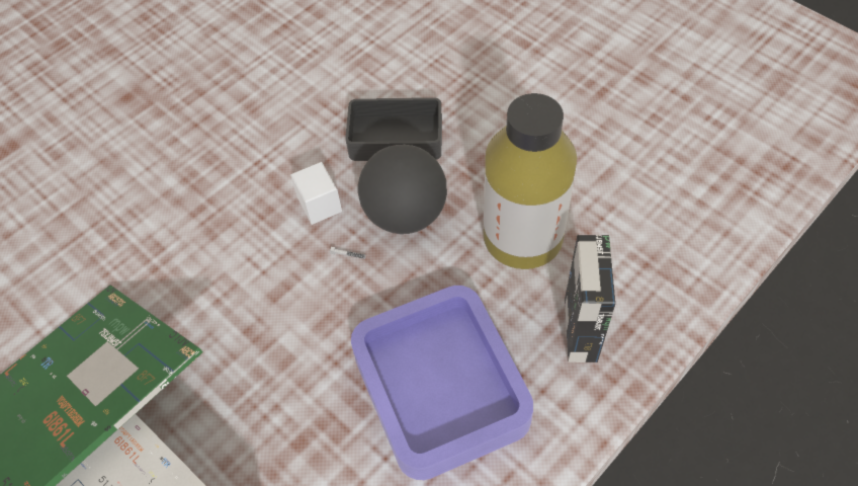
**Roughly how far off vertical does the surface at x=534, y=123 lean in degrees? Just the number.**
90

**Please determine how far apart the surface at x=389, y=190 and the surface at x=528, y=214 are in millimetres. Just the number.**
86

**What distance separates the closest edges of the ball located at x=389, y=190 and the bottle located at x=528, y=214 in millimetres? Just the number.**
25

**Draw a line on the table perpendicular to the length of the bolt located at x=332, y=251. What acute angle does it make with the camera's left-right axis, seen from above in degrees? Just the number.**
73

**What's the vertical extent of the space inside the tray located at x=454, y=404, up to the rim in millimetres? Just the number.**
14

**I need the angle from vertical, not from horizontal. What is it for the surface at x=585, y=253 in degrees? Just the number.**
88

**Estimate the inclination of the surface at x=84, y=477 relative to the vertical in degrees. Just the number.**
90

